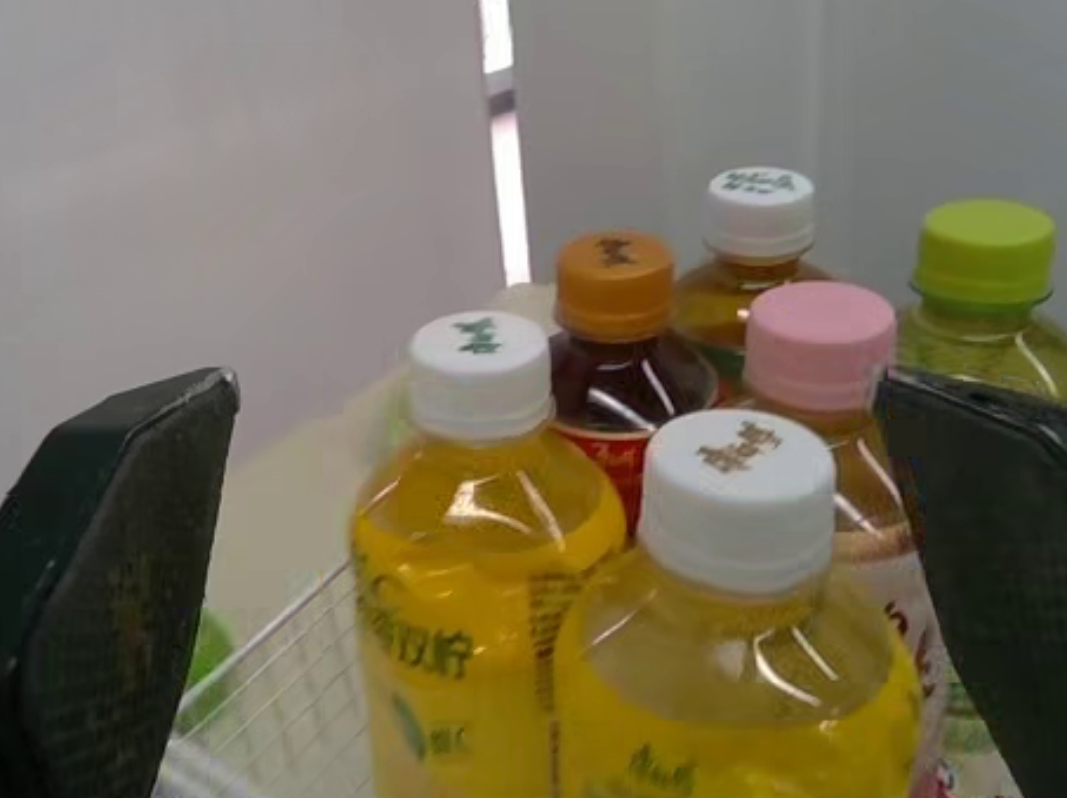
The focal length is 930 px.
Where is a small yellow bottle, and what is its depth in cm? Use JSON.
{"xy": [738, 693], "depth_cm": 14.7}
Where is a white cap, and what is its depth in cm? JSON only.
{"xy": [738, 488], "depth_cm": 14.7}
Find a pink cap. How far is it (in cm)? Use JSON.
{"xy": [820, 340], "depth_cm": 19.6}
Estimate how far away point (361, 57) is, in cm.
84.7
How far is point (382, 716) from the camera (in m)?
0.211
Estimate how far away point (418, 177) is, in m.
0.929
